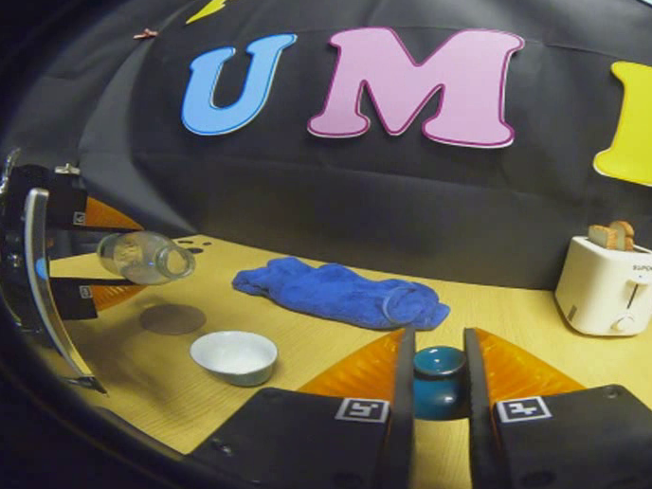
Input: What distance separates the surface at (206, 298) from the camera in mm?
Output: ~432 mm
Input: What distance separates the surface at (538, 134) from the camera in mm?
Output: ~350 mm
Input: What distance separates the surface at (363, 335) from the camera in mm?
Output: ~345 mm
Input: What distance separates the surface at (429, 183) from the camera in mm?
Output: ~470 mm
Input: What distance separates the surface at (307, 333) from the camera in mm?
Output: ~352 mm
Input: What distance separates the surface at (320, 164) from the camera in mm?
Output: ~546 mm
